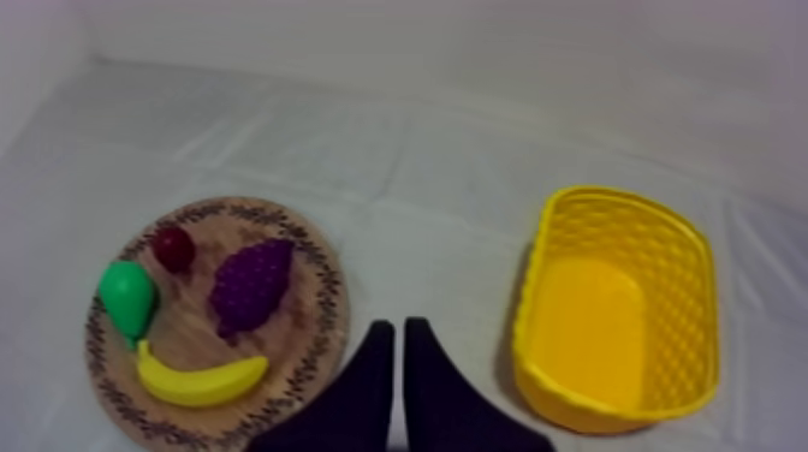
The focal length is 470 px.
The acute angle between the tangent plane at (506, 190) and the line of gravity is 90°.
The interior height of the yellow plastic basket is 106 mm.
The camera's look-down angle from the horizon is 54°.
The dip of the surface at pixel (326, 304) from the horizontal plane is 6°.
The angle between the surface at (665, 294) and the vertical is 17°.
